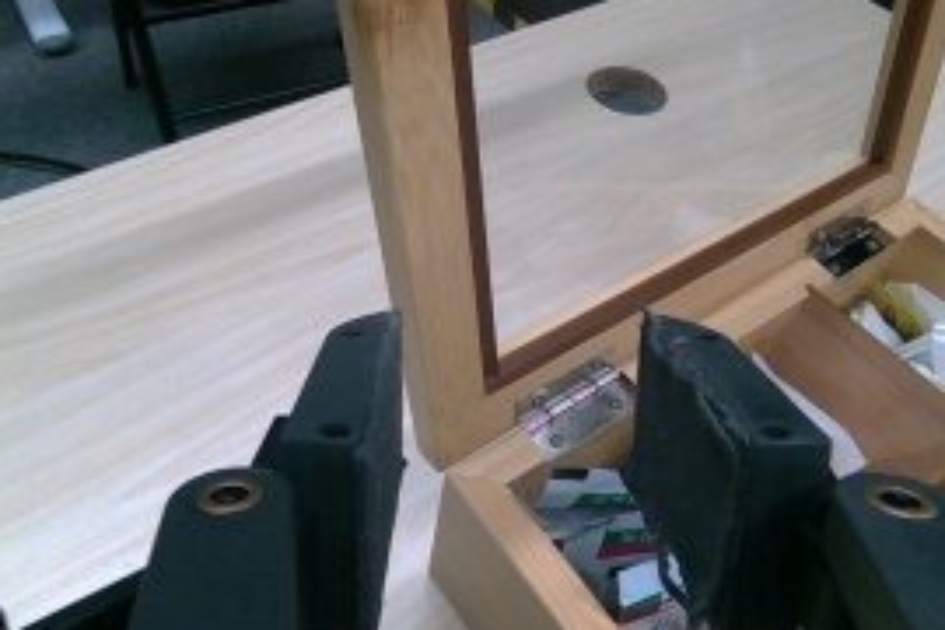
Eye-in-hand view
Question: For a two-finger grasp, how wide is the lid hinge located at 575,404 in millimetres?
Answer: 17 mm

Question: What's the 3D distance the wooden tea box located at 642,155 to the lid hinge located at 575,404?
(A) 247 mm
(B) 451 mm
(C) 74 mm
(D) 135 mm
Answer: (C) 74 mm

